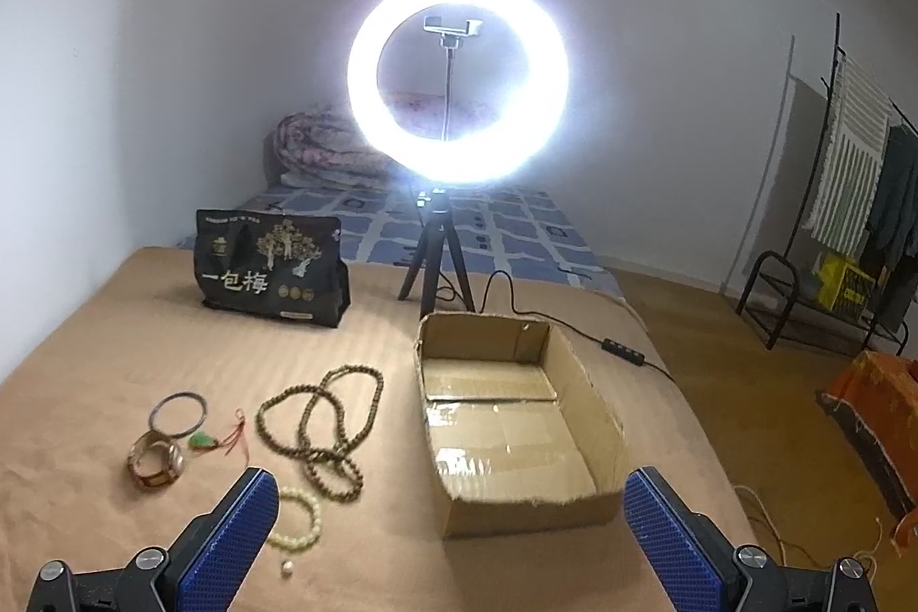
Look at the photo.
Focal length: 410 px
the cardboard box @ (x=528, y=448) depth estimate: 16 inches
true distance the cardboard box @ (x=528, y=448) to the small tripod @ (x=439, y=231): 11 inches
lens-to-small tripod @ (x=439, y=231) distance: 20 inches
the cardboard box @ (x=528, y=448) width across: 7 inches
